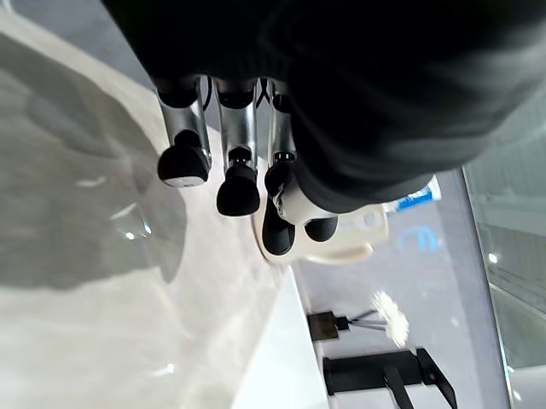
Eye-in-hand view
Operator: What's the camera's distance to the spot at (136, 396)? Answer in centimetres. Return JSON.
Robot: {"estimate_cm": 13.0}
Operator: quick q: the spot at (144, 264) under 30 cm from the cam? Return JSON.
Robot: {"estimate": true}
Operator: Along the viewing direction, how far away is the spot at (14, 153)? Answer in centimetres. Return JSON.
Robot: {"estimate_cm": 9.9}
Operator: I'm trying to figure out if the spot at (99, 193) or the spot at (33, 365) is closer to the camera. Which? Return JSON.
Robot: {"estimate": "spot at (33, 365)"}
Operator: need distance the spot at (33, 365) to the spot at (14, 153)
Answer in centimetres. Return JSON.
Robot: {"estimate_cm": 7.6}
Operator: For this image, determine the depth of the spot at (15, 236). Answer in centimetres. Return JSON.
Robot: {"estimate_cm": 9.4}
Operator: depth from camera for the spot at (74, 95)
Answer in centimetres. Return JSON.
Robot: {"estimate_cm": 12.2}
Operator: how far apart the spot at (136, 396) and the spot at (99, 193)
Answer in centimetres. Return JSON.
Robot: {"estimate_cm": 9.9}
